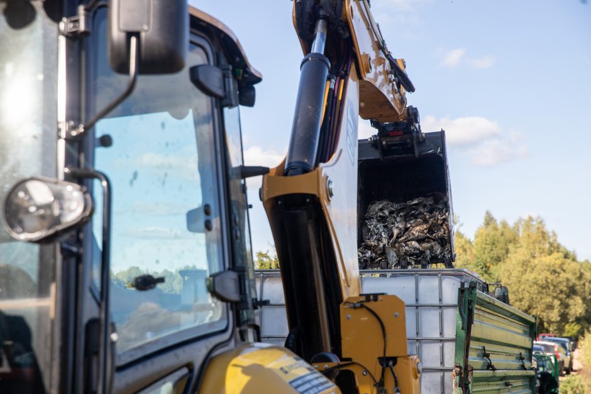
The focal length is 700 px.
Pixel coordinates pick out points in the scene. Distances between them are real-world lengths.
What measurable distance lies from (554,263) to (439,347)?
29.9 metres

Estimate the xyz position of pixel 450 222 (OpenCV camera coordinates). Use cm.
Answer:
(177, 29, 802)

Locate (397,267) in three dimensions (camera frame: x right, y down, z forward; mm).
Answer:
(1122, 778, 7746)

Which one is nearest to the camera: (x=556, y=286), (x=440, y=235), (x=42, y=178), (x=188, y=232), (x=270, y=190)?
(x=42, y=178)

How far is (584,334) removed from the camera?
34.1 meters

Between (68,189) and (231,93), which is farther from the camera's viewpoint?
(231,93)

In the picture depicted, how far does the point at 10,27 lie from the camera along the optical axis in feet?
5.75

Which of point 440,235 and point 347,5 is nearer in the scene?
point 347,5

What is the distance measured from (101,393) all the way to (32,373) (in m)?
0.17

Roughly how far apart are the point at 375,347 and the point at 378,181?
5311mm

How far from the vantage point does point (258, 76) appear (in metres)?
2.80

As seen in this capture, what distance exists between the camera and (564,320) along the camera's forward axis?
33.3 meters

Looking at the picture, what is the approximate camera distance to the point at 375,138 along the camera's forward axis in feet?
26.1

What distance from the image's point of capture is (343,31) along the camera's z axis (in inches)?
161

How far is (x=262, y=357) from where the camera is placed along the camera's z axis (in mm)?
2217

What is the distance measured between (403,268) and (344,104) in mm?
4282

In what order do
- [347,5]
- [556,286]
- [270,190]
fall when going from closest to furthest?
[270,190] → [347,5] → [556,286]

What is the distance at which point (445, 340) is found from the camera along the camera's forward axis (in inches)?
207

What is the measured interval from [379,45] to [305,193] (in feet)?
6.36

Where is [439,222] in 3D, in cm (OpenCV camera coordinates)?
(167, 30, 809)

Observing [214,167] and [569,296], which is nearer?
[214,167]

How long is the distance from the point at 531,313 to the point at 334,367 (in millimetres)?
30986

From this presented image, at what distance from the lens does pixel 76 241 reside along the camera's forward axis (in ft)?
5.38
